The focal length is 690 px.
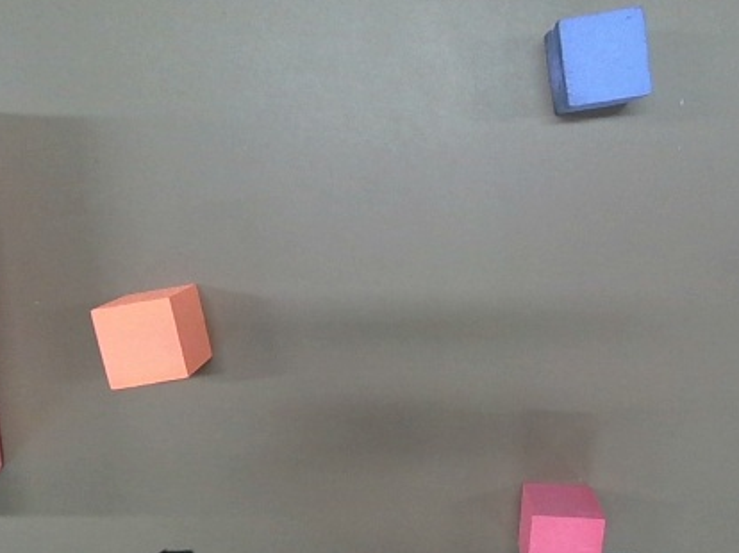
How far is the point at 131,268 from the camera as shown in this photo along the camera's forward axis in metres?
0.583

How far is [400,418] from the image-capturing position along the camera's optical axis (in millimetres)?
581

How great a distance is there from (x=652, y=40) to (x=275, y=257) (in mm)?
339

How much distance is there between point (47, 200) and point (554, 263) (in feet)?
1.335

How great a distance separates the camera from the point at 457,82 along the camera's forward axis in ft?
1.755

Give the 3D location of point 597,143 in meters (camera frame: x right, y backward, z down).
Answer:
(0.179, -0.531, -0.104)

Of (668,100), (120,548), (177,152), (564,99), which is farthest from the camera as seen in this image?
(120,548)

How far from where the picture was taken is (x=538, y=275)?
55.2 cm

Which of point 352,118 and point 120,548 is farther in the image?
point 120,548

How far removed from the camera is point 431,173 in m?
0.547

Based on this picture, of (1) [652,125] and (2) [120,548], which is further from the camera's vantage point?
(2) [120,548]

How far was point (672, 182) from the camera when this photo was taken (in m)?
0.530

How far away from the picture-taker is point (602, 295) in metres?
0.549

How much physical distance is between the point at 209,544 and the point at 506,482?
0.875 ft

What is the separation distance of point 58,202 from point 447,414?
1.170ft

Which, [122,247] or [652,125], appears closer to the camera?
[652,125]

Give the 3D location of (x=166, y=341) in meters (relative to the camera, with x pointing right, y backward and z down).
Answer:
(-0.147, -0.525, 0.048)

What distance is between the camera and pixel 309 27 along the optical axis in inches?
21.25

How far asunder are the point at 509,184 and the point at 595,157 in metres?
0.070

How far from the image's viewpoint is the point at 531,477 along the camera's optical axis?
579 millimetres

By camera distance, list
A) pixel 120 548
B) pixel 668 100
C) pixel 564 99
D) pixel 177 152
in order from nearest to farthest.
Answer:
1. pixel 564 99
2. pixel 668 100
3. pixel 177 152
4. pixel 120 548

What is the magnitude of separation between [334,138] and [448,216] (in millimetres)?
108

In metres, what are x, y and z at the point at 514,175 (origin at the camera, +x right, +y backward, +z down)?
(0.115, -0.541, -0.079)
